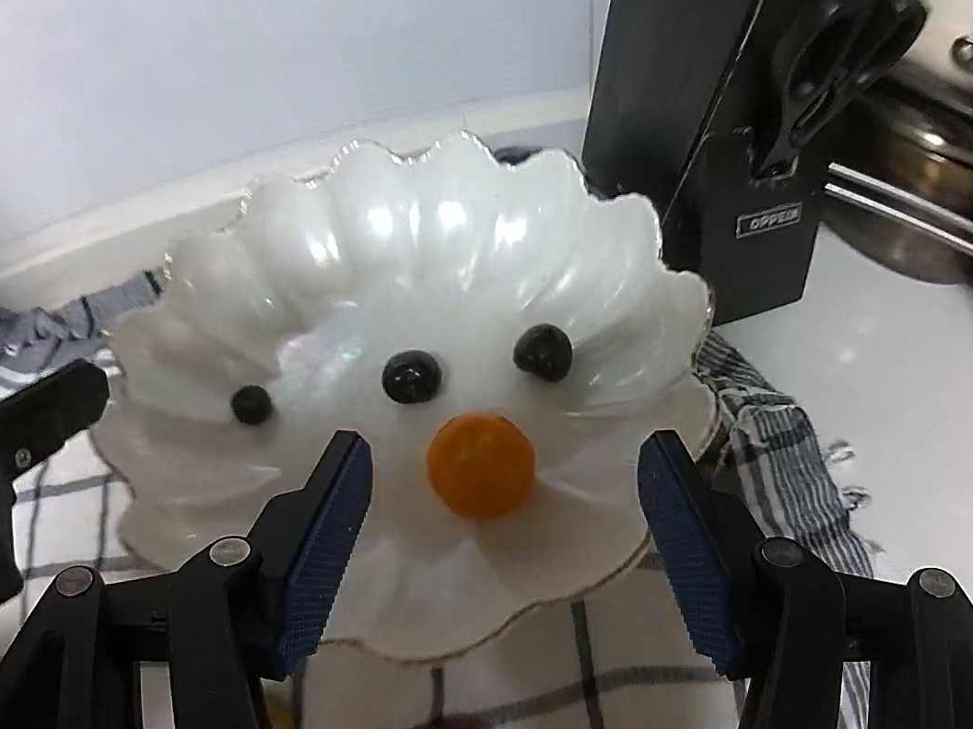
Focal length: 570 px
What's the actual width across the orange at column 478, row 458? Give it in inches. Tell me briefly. The real-world width of the orange at column 478, row 458 is close to 1.7in.
